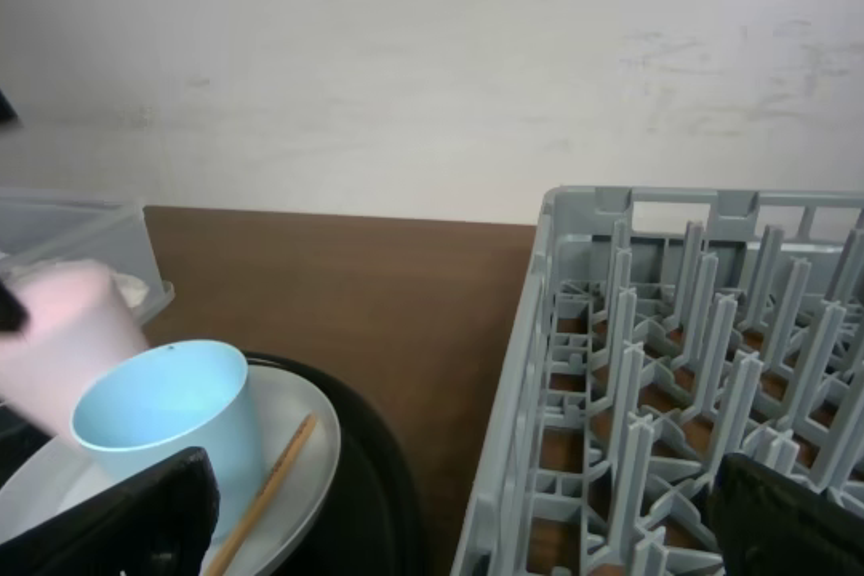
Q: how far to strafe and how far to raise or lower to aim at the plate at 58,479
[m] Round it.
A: Slide 0.24 m to the left and 0.16 m down.
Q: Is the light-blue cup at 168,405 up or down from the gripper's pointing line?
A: In the gripper's frame, pointing straight at the light-blue cup at 168,405 requires the gripper to move down.
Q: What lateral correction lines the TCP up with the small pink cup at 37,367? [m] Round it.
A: Just about 0.21 m to the left.
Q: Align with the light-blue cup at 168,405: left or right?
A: From what I can see, left.
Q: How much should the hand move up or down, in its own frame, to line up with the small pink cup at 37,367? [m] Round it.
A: The TCP, moving up or down in gripper coordinates to center on the small pink cup at 37,367, needs to go 0.07 m down.
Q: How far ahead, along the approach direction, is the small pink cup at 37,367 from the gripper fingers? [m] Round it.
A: Something like 0.14 m.
